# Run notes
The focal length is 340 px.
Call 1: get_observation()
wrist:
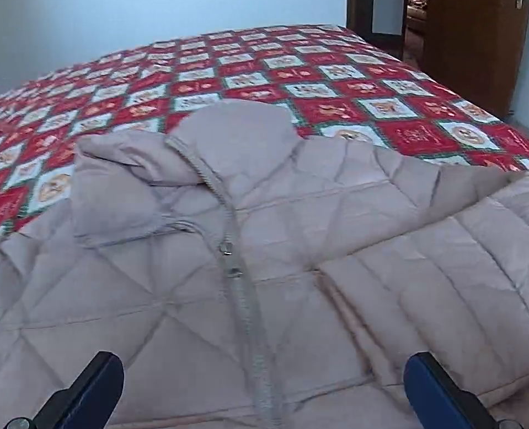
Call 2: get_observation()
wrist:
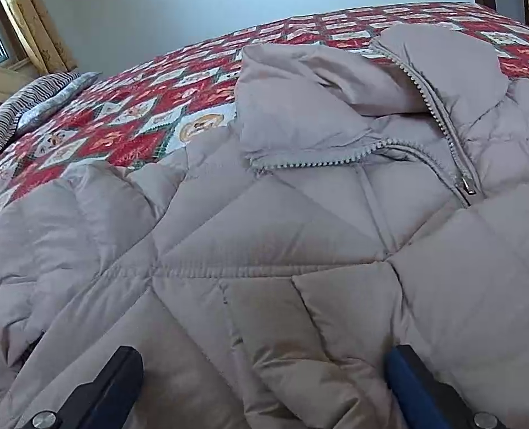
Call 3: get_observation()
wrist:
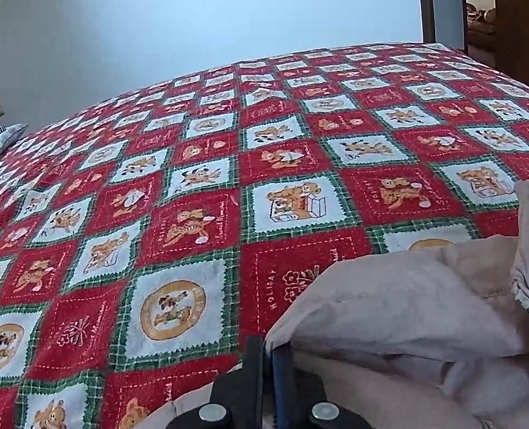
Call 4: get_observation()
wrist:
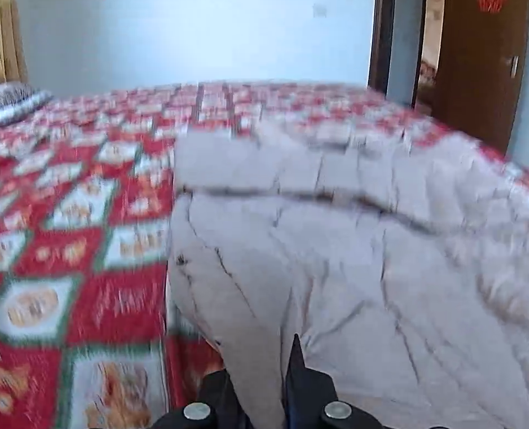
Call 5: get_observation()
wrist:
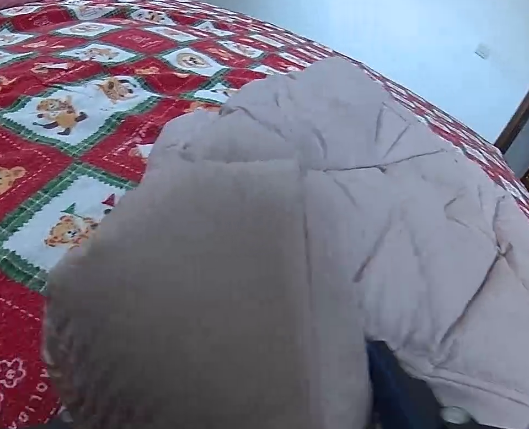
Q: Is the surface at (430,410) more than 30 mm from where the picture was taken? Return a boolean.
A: true
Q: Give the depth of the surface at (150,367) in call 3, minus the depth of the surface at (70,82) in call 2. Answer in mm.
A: -1013 mm
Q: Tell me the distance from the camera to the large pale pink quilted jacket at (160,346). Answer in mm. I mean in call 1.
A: 190 mm
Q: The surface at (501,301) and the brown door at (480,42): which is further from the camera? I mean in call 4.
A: the brown door at (480,42)
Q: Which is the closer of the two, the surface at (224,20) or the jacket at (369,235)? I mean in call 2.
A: the jacket at (369,235)
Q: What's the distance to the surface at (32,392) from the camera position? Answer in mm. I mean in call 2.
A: 104 mm
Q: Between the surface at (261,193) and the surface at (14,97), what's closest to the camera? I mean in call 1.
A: the surface at (261,193)
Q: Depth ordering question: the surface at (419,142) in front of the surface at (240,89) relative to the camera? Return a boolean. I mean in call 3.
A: true
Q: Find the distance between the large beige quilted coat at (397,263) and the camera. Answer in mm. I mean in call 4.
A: 269 mm
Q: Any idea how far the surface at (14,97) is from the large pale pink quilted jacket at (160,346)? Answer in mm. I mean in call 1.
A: 1164 mm
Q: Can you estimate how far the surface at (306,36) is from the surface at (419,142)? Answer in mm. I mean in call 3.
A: 1648 mm
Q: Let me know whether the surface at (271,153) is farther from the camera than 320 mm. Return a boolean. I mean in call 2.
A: false
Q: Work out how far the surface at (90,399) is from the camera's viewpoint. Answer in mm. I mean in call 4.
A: 185 mm
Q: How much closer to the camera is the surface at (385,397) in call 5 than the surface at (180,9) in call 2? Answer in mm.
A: 1681 mm
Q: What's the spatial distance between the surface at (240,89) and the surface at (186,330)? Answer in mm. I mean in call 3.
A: 591 mm
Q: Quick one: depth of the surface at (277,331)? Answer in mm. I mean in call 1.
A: 199 mm
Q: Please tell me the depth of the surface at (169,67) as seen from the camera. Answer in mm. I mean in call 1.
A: 767 mm
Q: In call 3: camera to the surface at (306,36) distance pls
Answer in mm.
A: 1731 mm
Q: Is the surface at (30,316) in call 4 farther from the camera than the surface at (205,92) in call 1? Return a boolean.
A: false
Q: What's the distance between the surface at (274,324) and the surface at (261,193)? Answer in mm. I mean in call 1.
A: 128 mm
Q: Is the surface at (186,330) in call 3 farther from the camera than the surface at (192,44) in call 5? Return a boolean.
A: false
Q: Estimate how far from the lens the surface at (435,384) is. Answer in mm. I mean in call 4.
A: 178 mm
